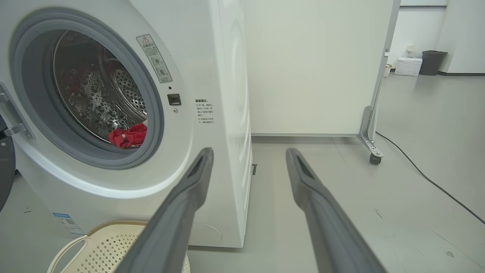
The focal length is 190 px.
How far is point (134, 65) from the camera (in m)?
0.313
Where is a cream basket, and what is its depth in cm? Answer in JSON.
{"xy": [106, 242], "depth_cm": 50.0}
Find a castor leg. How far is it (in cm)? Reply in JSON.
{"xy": [373, 152], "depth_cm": 88.5}
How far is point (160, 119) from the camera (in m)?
0.365
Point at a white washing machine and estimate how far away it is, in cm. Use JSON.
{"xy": [227, 94], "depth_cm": 35.2}
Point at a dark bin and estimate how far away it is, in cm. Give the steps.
Pixel: (431, 62)
Edge pixels: (431, 75), (435, 50)
Apparent size = √((435 - 431)² + (75 - 50)²) = 25 px
Actual size ≈ 30.4 cm
Depth = focal length × actual size / apparent size = 190 × 30.4 / 25 = 231.0 cm
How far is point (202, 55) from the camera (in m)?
0.285
